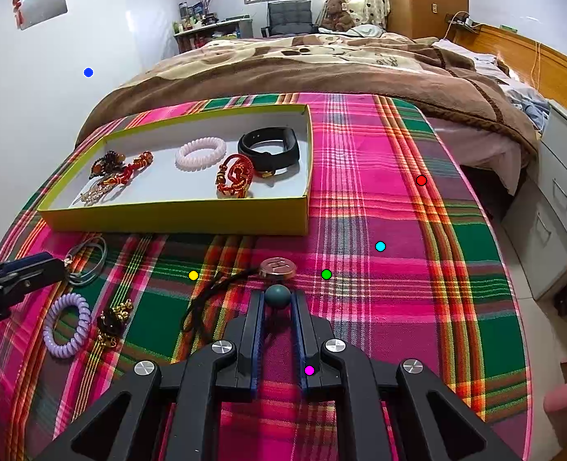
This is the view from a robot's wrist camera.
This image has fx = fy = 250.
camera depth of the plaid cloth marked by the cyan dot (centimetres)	15.3
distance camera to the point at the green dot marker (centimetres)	14.4
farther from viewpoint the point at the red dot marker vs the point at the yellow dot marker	point at the red dot marker
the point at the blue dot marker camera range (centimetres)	105.9
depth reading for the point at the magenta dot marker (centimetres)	6.7
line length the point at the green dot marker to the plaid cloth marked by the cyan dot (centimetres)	4.1
